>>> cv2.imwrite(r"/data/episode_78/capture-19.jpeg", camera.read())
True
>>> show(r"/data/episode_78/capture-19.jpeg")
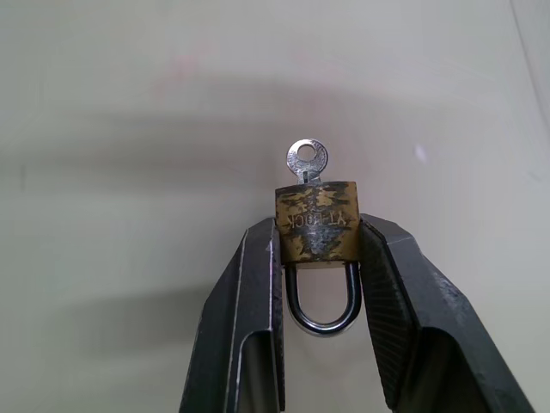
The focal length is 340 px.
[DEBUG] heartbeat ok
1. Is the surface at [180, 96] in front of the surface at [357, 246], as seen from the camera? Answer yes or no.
No.
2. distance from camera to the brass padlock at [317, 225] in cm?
9.0 centimetres.
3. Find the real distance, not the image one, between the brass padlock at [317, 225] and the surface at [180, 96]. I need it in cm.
6.6 centimetres.
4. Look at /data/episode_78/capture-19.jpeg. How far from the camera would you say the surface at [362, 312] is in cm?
9.8 centimetres.
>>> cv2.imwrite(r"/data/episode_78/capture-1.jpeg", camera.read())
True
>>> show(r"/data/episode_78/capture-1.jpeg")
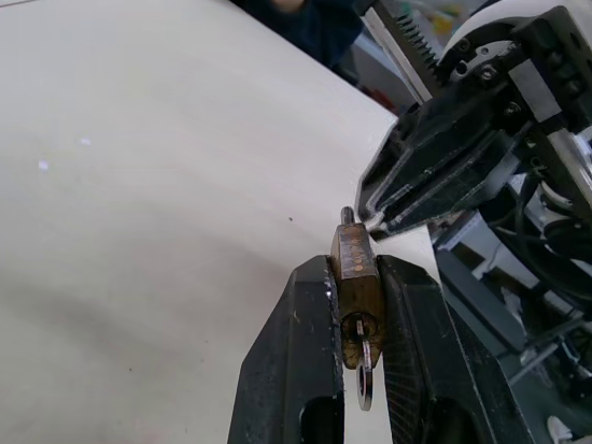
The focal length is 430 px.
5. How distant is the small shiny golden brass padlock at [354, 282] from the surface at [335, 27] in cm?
69.2 centimetres.
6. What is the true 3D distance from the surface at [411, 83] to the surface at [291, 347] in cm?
12.0 centimetres.
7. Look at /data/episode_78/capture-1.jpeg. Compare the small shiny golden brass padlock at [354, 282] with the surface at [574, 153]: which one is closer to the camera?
The small shiny golden brass padlock at [354, 282].
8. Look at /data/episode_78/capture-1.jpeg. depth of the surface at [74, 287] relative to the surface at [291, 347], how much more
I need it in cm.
10.3 centimetres.
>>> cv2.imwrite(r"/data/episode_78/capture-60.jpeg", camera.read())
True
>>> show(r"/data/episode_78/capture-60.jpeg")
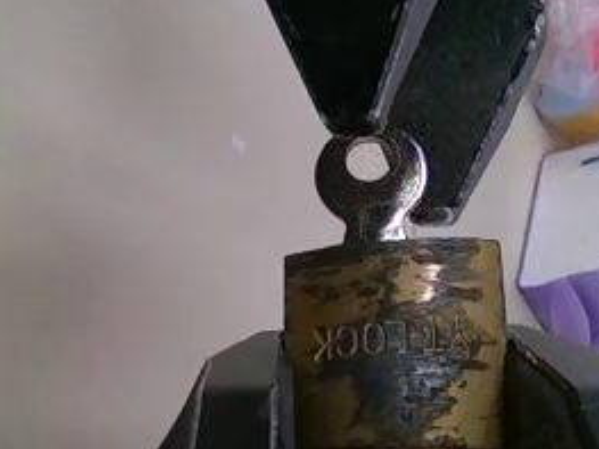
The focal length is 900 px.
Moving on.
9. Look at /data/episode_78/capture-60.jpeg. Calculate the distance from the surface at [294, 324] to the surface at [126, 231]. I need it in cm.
11.0 centimetres.
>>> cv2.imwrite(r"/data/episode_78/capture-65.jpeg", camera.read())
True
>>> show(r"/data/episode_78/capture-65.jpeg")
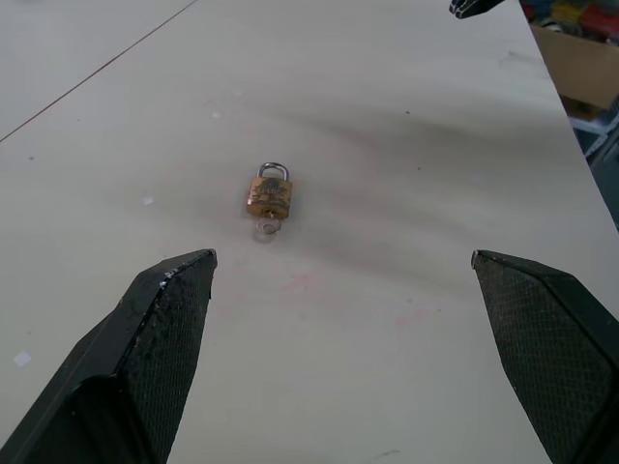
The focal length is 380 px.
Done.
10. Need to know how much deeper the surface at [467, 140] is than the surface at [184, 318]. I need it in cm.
20.7 centimetres.
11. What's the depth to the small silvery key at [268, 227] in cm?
19.9 centimetres.
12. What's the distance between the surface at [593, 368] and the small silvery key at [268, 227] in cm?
15.6 centimetres.
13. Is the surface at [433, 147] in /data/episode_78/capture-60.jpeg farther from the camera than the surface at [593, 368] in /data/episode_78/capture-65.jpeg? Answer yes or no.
Yes.
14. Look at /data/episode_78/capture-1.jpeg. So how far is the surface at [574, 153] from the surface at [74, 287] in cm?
18.4 centimetres.
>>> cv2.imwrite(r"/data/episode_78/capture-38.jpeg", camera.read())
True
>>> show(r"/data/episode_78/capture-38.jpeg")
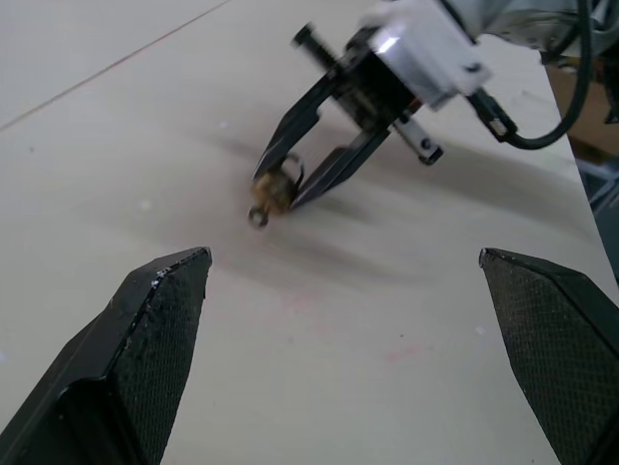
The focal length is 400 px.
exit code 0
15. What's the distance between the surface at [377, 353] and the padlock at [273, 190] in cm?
9.8 centimetres.
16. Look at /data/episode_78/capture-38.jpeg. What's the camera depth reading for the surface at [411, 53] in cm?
16.9 centimetres.
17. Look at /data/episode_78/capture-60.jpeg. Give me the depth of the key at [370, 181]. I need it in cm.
10.4 centimetres.
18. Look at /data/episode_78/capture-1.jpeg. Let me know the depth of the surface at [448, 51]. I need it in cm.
15.1 centimetres.
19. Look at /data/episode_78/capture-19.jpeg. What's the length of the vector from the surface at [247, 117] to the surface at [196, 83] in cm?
2.2 centimetres.
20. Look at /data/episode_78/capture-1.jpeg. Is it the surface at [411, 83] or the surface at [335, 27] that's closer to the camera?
The surface at [411, 83].
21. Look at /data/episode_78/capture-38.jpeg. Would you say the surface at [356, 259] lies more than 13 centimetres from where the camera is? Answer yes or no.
Yes.
